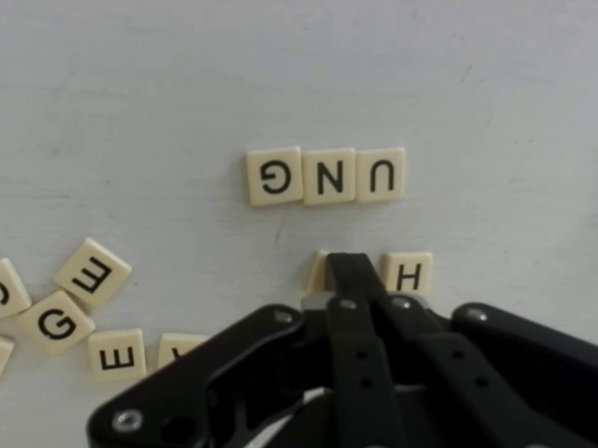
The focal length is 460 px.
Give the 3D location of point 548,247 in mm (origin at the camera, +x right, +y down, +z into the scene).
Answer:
(104, 10, 202)

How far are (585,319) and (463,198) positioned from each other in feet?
0.299

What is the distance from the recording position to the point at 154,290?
0.163m

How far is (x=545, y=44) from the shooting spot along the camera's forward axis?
6.88 inches

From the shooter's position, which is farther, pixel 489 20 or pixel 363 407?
pixel 489 20

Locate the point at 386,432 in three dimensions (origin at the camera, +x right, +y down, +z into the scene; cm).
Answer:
(1.4, 3.3, 7.4)

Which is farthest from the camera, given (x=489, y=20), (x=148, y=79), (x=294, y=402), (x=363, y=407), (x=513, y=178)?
(x=513, y=178)

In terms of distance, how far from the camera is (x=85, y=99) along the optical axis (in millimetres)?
140

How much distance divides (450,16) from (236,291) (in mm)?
122

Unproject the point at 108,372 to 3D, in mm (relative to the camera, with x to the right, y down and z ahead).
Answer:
(-69, 54, 163)

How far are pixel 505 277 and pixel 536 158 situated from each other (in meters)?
0.050

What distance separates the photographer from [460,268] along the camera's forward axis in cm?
19.3

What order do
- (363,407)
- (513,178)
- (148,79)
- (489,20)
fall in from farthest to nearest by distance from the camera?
1. (513,178)
2. (489,20)
3. (148,79)
4. (363,407)

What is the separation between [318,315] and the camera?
0.131m

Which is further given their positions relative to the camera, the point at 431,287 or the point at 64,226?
the point at 431,287

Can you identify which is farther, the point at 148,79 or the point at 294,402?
the point at 148,79

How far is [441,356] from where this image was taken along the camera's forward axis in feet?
0.324

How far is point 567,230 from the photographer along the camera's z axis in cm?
20.2

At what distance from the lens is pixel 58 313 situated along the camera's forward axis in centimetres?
15.2

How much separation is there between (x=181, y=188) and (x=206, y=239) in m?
0.020

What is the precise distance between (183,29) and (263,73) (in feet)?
0.093

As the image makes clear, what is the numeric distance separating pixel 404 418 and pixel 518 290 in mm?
138

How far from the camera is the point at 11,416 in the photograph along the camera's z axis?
161 millimetres
